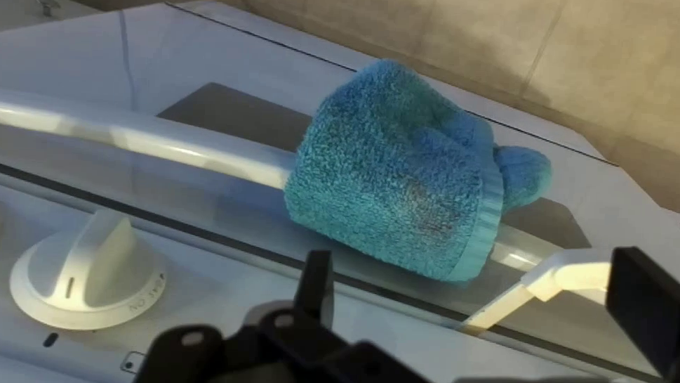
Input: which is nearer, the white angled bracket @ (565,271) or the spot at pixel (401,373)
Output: the spot at pixel (401,373)
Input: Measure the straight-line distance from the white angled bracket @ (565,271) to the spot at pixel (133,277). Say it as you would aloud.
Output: eight inches
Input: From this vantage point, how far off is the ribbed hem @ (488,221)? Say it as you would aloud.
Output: eleven inches
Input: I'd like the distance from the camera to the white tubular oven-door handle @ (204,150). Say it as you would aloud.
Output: eleven inches
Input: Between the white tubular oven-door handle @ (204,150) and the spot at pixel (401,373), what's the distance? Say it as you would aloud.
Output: nine inches
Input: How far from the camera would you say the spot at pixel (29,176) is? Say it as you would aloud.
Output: twelve inches
